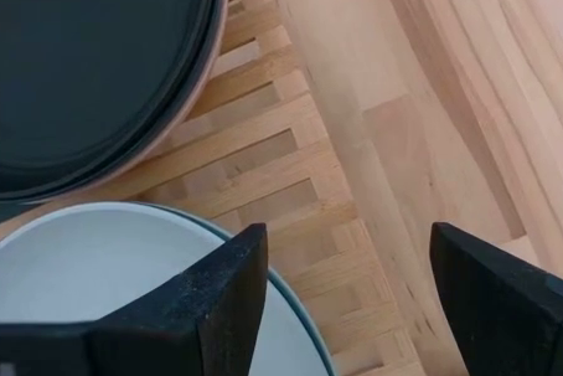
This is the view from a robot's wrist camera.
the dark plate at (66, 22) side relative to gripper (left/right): left
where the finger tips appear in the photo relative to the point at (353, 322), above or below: above
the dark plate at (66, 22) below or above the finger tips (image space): above
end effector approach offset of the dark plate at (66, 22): 12.2 cm
